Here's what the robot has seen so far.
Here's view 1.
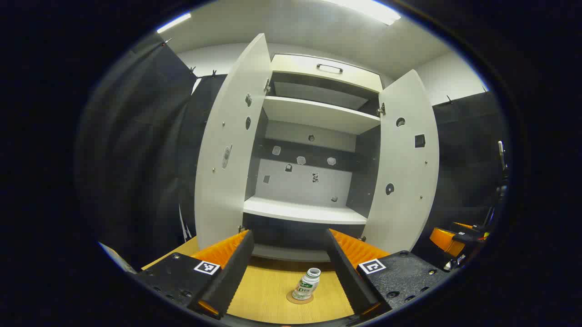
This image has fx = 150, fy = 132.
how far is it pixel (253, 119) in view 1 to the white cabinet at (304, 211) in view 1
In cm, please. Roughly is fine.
Pixel (253, 119) in view 1 and the white cabinet at (304, 211) in view 1 are 42 centimeters apart.
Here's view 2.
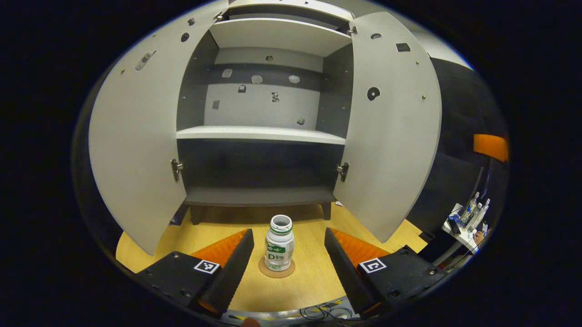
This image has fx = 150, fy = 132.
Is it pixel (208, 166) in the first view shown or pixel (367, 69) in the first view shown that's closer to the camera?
Of pixel (208, 166) in the first view shown and pixel (367, 69) in the first view shown, the shallower in depth is pixel (208, 166) in the first view shown.
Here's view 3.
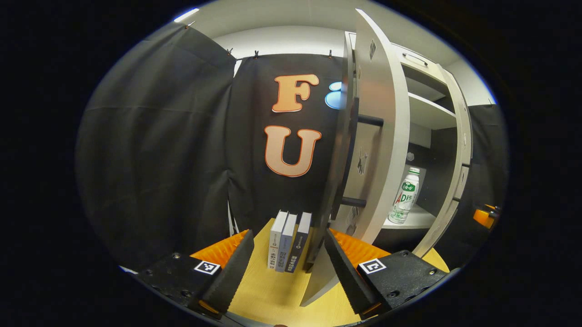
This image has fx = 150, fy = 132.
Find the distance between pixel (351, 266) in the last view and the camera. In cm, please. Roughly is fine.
The distance between the camera and pixel (351, 266) in the last view comes out to 7 centimeters.
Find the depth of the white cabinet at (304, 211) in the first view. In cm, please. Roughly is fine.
The white cabinet at (304, 211) in the first view sits 54 centimeters from the camera.
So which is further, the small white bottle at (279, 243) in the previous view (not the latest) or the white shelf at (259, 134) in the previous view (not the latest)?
Measured from the camera, the farther of the small white bottle at (279, 243) in the previous view (not the latest) and the white shelf at (259, 134) in the previous view (not the latest) is the white shelf.
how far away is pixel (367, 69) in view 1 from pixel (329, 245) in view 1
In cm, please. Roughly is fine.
The straight-line distance between pixel (329, 245) in view 1 and pixel (367, 69) in view 1 is 79 centimeters.
